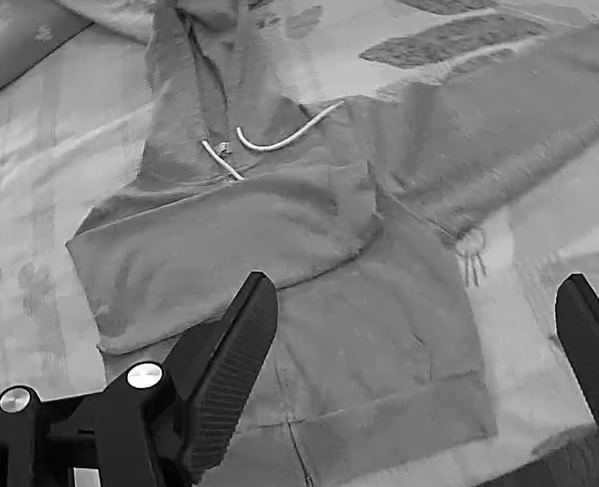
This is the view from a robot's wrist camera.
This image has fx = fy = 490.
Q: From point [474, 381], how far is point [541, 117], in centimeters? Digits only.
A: 32.6
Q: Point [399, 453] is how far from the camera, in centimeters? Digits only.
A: 46.4
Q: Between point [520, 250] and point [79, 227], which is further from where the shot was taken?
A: point [79, 227]
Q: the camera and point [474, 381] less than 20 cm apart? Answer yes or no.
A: No
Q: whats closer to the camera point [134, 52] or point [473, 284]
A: point [473, 284]
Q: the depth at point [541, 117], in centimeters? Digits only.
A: 52.2
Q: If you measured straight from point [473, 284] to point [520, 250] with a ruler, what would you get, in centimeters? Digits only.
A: 6.5
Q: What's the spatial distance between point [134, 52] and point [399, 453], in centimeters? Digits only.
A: 73.8
